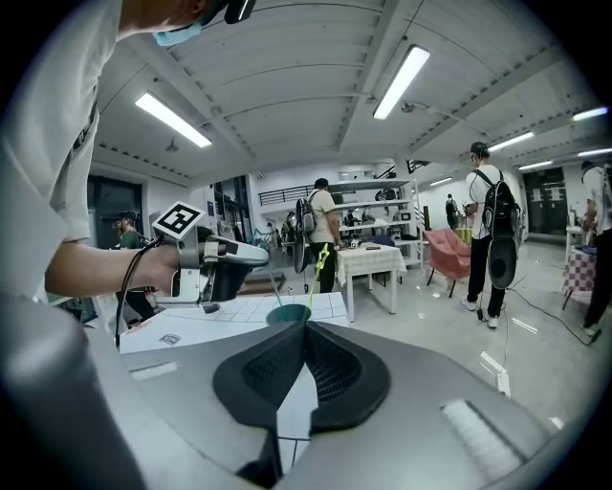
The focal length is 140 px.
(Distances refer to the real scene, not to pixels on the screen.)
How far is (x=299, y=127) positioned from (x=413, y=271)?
346.8cm

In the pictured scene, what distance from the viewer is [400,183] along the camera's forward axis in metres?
2.52

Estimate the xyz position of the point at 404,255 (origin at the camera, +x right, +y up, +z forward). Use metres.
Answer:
(2.537, -0.139, 3.289)

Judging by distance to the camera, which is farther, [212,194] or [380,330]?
[212,194]

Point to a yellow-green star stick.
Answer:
(320, 260)

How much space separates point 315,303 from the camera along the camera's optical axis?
0.49 meters

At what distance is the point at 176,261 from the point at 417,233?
12.631 ft

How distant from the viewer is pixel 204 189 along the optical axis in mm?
3550

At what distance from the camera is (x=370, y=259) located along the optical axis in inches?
53.36

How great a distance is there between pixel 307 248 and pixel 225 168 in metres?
2.89

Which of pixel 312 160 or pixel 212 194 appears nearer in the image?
pixel 312 160

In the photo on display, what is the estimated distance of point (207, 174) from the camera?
2881 millimetres

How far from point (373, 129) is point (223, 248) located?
3334mm

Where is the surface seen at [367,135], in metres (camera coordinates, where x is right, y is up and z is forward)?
(1.253, 2.317, 2.358)

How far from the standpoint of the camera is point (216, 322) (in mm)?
423

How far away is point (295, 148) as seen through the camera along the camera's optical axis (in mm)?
2791

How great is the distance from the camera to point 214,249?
0.650 ft

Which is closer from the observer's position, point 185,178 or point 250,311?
point 250,311
